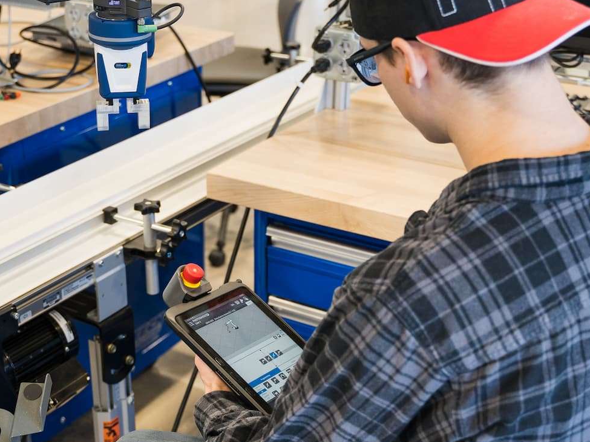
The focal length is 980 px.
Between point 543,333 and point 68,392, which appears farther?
point 68,392

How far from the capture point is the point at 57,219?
5.40ft

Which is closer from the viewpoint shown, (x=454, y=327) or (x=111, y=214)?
(x=454, y=327)

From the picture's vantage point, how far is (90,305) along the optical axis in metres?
1.59

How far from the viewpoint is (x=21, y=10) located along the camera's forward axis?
2819 mm

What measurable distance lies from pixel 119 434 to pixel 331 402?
0.84 meters

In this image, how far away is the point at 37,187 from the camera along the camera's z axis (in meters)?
1.74

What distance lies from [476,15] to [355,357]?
1.24 ft

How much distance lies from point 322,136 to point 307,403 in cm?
93

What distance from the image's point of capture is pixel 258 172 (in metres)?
1.74

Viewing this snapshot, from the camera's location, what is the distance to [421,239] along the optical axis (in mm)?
1036

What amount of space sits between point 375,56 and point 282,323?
49 cm

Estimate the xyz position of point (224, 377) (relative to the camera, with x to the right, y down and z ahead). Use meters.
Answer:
(-0.10, 0.21, 1.35)

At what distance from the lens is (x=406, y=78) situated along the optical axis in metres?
1.11

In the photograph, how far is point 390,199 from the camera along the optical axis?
1642mm

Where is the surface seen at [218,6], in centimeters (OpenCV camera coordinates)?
(-46, -130, 593)

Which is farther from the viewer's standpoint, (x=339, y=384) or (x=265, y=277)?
(x=265, y=277)

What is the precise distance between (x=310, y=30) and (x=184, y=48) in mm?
3007

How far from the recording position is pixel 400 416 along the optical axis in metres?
1.03

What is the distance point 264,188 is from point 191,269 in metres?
0.31

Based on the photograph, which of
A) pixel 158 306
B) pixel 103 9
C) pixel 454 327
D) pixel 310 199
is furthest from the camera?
pixel 158 306

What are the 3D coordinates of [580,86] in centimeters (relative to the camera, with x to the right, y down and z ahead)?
(61, -29, 220)

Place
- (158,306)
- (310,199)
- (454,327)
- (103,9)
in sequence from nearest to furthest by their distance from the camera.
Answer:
(454,327) < (103,9) < (310,199) < (158,306)
